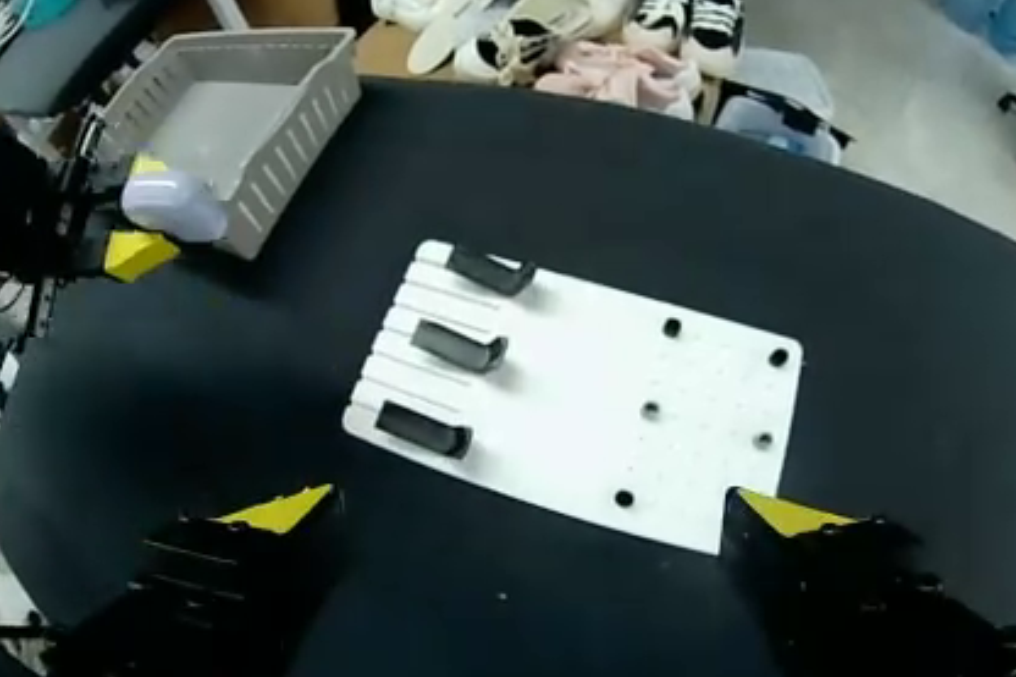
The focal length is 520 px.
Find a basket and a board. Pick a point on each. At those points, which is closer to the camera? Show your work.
Basket: at (250, 108), depth: about 51.1 cm
Board: at (697, 428), depth: about 32.2 cm
Depths: 32.2 < 51.1
Answer: board
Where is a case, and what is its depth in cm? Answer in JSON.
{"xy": [177, 204], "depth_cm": 18.3}
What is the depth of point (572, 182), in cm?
42.1
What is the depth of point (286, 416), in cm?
35.5
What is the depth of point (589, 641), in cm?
27.8
